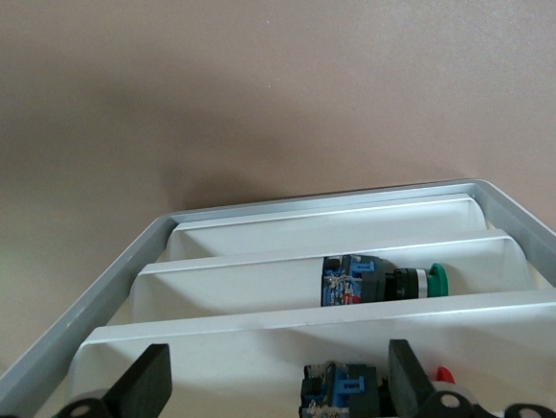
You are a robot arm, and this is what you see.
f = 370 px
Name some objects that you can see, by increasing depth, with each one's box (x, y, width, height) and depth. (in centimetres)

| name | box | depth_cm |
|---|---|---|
| white plastic bin | [131, 230, 404, 92] | 23.6 |
| white plastic bin | [167, 194, 319, 67] | 29.7 |

